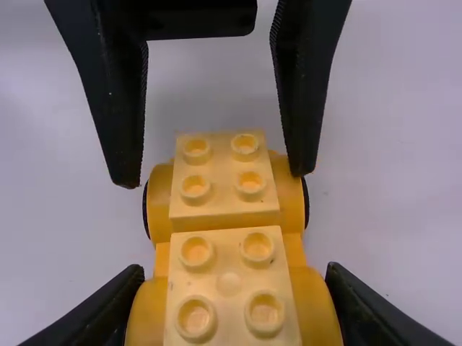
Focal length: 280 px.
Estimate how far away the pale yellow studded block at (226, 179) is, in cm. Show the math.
Actual span ≈ 3.2 cm
Opposite edges: (171, 184), (273, 176)
Apparent span = √((273 − 171)² + (184 − 176)²) = 102 px
Distance = focal length × actual span ÷ apparent span = 280 × 3.2 ÷ 102 = 8.8 cm
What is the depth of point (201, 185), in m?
0.087
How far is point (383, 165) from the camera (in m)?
0.143
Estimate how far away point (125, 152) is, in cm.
8.5
